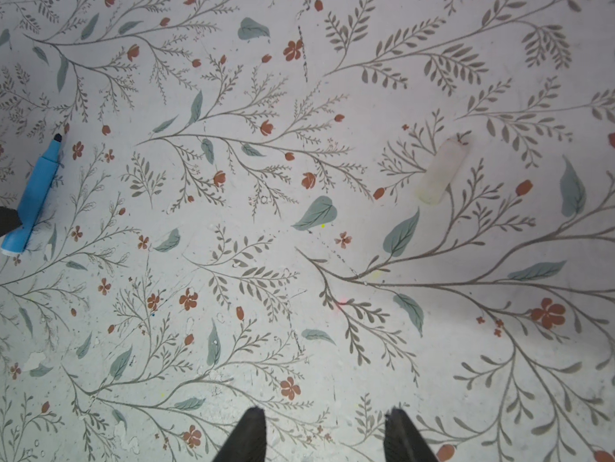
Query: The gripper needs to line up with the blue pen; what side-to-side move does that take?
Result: 27.5 cm to the left
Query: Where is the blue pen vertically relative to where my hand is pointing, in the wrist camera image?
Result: 2.2 cm up
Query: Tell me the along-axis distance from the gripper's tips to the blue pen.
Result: ~23.5 cm
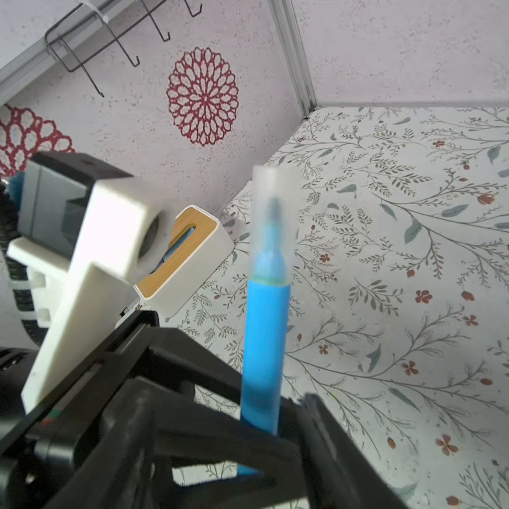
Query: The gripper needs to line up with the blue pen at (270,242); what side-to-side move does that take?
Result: 1.5 cm to the right
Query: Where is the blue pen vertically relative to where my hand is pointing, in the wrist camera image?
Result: 4.8 cm up
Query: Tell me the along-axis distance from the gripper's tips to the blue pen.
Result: ~2.0 cm
